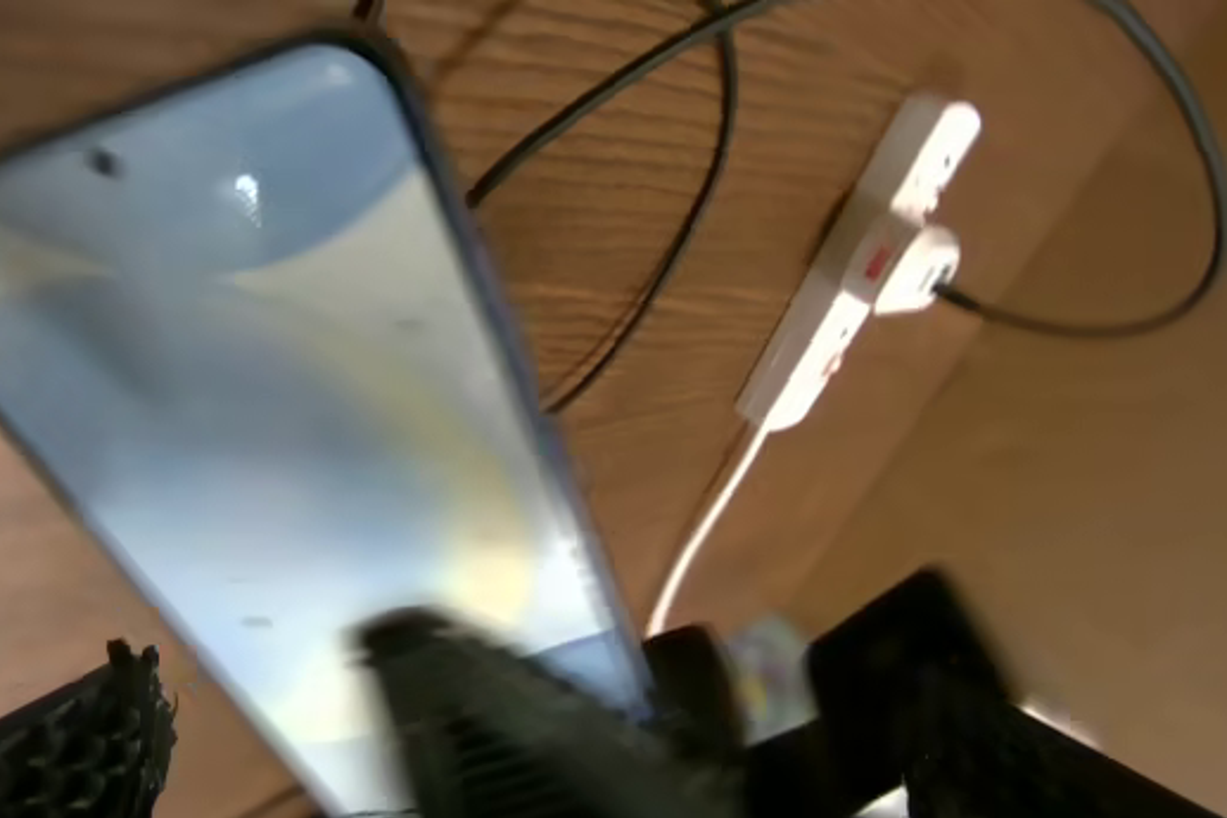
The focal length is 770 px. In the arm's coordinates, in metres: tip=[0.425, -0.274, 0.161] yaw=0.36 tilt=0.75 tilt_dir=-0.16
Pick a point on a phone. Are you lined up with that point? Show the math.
Phone: pixel (193, 283)
Going straight down, the gripper lands at: (388, 524)
Offset right in the picture ~ -0.010 m
Offset up in the picture ~ 0.036 m
Picture right, in the arm's axes = (cos(yaw), sin(yaw)) = (cos(0.36), sin(0.36)) = (0.936, 0.352)
Picture up, in the arm's axes = (-sin(yaw), cos(yaw)) = (-0.352, 0.936)
Move = offset right * picture right + offset up * picture up = -0.010 * (0.936, 0.352) + 0.036 * (-0.352, 0.936) = (-0.022, 0.030) m
Goal = tip + move = (0.425, -0.274) + (-0.022, 0.030) = (0.403, -0.244) m
Distance to move = sqrt((-0.022)**2 + 0.030**2) = 0.037 m
Lined up (within 0.02 m)? 0.037 >= 0.02, so no
